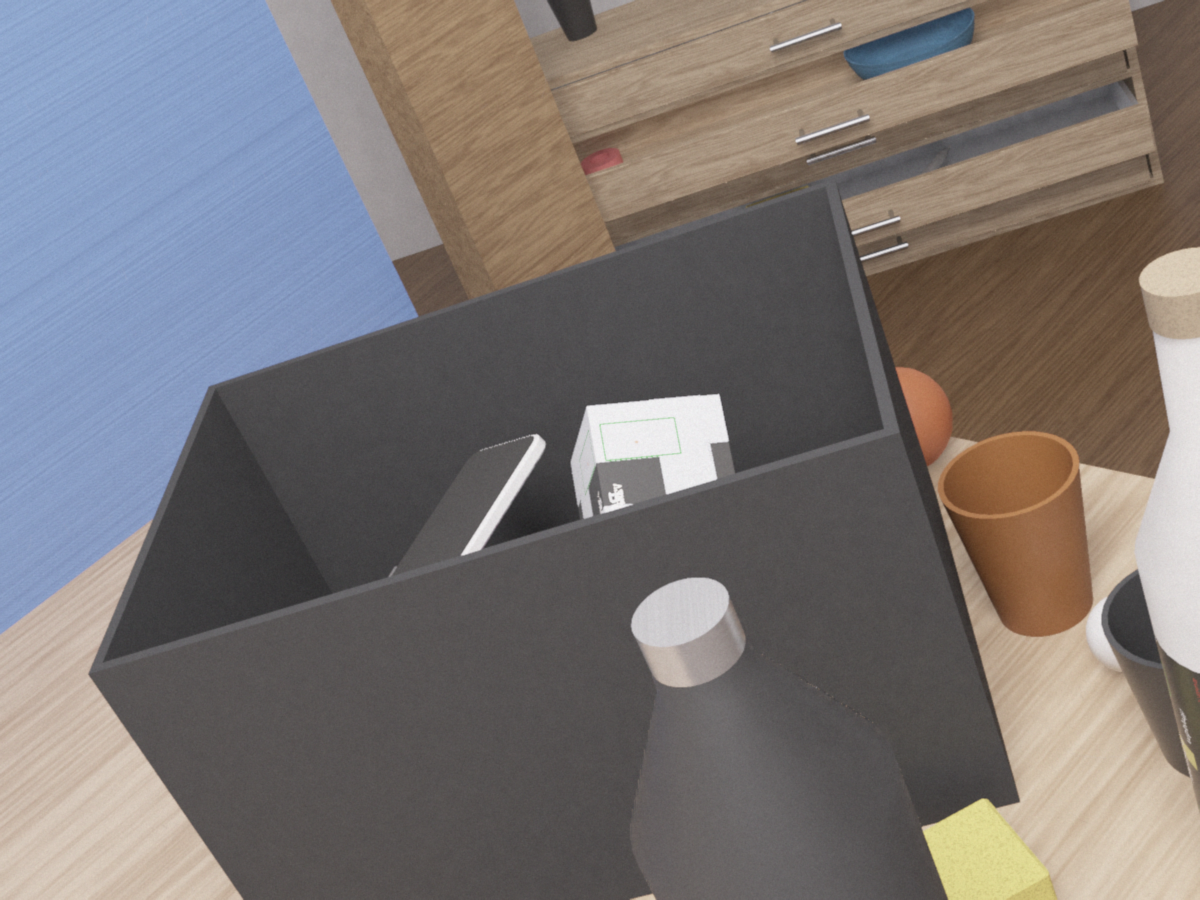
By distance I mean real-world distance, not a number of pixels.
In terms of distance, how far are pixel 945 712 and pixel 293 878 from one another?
33.0cm

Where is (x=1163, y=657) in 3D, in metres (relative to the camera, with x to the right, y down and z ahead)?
(0.214, 0.079, 0.642)

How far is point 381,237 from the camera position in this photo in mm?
3408

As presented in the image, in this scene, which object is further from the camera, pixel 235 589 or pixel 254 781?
pixel 235 589

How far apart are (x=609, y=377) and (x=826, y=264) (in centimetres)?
14.0

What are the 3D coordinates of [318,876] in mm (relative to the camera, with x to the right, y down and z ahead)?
(-139, 211, 835)

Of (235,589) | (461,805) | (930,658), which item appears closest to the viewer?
(930,658)

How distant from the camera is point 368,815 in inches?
31.97

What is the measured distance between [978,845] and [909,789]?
0.056 m

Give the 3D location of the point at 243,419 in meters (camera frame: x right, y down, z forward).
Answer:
(-0.210, -0.018, 0.992)

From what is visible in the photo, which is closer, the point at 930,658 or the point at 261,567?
the point at 930,658

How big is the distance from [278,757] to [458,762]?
0.278 ft

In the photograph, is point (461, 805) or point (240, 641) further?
point (461, 805)

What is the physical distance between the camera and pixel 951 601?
738 mm

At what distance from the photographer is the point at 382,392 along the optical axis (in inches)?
38.60

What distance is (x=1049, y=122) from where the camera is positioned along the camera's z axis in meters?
2.629

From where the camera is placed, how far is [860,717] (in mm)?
531

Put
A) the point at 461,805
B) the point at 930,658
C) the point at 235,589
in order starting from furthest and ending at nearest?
the point at 235,589, the point at 461,805, the point at 930,658

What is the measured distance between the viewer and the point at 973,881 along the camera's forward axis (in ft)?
2.405

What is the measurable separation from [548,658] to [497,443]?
262 mm

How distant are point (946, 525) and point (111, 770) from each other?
55.8 cm

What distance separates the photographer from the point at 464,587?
0.738 metres

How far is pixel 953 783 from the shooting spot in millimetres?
795
